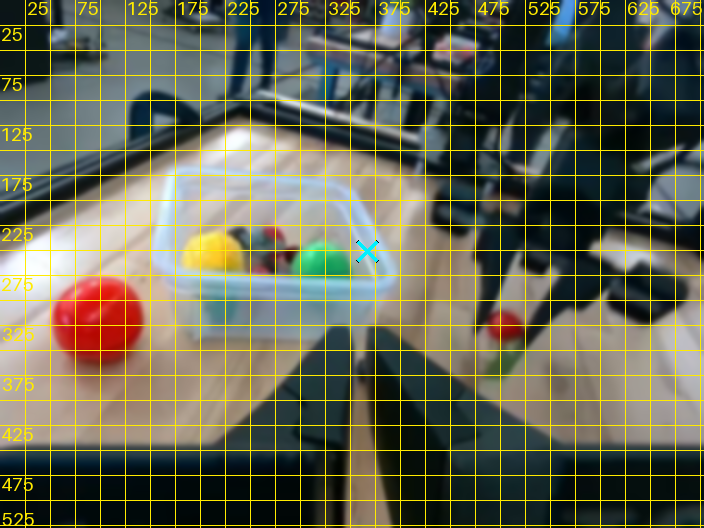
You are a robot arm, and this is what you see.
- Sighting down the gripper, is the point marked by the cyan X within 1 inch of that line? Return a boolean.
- False
